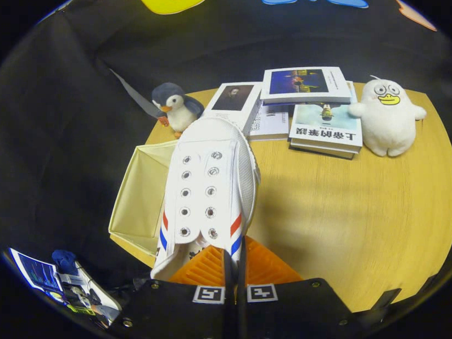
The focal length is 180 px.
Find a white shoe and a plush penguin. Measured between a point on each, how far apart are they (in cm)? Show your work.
White shoe: at (214, 171), depth ≈ 13.5 cm
Plush penguin: at (182, 108), depth ≈ 53.6 cm
Gap in the image plane ≈ 27.0 cm
Depth gap = 53.6 - 13.5 = 40.1 cm
Distance = sqrt(gap in the image plane^2 + depth gap^2) = sqrt(27.0^2 + 40.1^2) = 48.3 cm
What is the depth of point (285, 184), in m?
0.427
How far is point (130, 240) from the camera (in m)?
0.343
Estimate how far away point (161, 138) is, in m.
0.713
